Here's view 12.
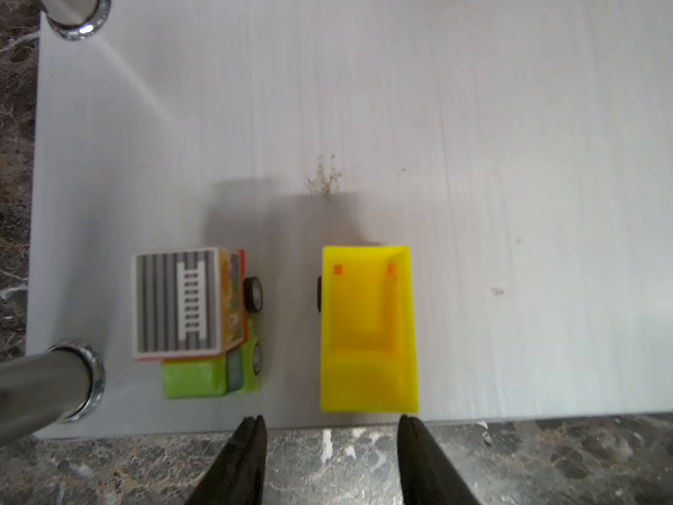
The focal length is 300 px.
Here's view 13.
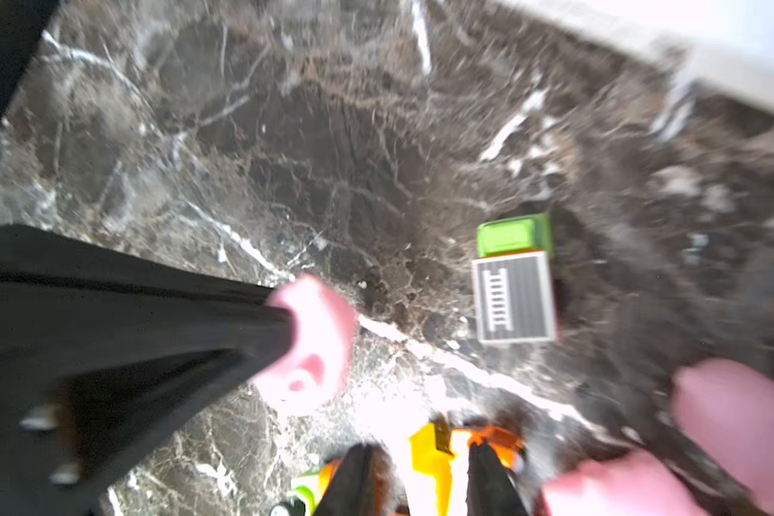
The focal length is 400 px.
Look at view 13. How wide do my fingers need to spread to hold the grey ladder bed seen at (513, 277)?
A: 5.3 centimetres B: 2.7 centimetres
B

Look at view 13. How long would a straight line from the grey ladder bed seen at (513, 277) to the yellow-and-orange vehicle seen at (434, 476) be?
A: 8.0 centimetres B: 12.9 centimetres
A

